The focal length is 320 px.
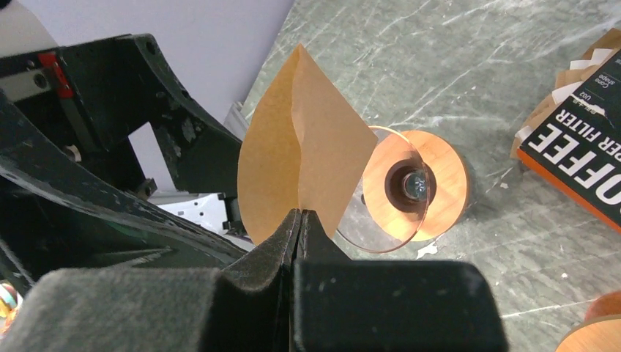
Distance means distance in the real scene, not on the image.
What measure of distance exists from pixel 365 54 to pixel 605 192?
362 mm

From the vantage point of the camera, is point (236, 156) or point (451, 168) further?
point (451, 168)

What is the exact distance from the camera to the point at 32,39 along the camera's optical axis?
142mm

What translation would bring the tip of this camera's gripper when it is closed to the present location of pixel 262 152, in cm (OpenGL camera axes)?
(-2.1, 2.9, -1.0)

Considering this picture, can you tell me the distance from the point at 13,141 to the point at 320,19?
564mm

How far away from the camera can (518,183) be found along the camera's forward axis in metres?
0.369

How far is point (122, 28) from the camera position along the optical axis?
20.48 inches

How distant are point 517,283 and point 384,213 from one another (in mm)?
178

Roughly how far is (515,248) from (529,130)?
5.38 inches

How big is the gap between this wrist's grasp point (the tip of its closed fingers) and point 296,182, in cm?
1.7

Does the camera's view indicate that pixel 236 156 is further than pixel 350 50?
No

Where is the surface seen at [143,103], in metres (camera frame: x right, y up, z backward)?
(-0.104, 0.043, -0.190)

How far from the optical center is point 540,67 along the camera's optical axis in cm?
35.6

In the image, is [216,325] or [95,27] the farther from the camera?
[95,27]

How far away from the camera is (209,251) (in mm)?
131

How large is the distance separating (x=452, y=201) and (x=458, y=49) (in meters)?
0.223

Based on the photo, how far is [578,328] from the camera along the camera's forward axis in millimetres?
225

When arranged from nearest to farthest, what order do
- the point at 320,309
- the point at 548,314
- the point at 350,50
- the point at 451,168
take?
the point at 320,309 → the point at 451,168 → the point at 548,314 → the point at 350,50

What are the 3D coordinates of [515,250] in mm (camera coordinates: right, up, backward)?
(235, -89, -370)

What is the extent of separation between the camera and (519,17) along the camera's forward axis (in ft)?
1.215

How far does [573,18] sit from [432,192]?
24.2cm

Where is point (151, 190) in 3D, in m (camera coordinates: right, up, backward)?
(-0.110, -0.010, -0.210)

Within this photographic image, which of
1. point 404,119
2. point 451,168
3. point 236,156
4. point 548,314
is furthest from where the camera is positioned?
point 404,119

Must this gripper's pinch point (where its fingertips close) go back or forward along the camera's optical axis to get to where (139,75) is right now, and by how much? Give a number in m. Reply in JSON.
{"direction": "forward", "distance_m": 0.032}

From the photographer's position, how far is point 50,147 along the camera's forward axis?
11.2 centimetres

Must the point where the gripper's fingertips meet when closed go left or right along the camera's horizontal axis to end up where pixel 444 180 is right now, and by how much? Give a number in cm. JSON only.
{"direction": "right", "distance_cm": 13.6}

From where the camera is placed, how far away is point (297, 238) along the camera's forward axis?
0.338ft
